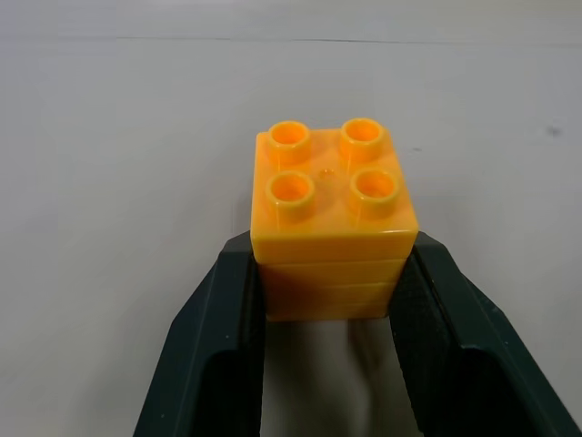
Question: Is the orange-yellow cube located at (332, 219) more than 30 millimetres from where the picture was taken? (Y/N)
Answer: Y

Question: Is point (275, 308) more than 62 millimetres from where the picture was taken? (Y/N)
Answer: Y

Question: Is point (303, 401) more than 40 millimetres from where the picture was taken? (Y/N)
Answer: Y

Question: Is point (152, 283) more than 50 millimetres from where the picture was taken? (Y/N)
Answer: Y

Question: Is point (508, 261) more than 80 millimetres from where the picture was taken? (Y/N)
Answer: Y

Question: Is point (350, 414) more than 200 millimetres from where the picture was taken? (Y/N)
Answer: N

